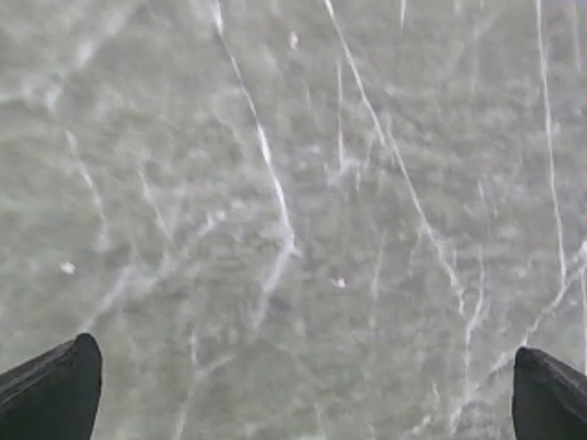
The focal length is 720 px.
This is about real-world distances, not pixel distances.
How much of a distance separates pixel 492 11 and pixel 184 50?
30.6 cm

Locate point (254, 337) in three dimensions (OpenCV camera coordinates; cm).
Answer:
(-2.4, 7.5, 45.6)

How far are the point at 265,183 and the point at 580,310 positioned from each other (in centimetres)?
27.0

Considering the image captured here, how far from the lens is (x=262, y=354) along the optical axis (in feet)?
1.487

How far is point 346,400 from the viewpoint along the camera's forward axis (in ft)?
1.503

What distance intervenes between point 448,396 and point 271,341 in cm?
13.1

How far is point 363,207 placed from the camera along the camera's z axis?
0.528 m

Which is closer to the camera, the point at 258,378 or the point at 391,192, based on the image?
the point at 258,378

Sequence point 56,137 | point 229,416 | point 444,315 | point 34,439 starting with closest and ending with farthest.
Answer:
1. point 34,439
2. point 229,416
3. point 56,137
4. point 444,315

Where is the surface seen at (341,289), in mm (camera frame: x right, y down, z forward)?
(33, 48, 493)

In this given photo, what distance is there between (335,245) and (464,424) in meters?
0.152

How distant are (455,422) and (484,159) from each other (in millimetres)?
224

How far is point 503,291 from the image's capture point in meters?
0.539

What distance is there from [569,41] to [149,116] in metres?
0.427

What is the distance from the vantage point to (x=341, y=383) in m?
0.462

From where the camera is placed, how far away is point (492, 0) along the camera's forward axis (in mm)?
681

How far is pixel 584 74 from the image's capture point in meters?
0.684

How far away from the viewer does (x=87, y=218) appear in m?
0.454

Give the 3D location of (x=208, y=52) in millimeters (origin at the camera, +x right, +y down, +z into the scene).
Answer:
(-61, -121, 541)

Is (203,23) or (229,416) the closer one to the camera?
(229,416)

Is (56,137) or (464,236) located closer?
(56,137)

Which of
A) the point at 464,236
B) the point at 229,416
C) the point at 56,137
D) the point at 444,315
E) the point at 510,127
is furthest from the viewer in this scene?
the point at 510,127

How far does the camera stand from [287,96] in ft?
1.798
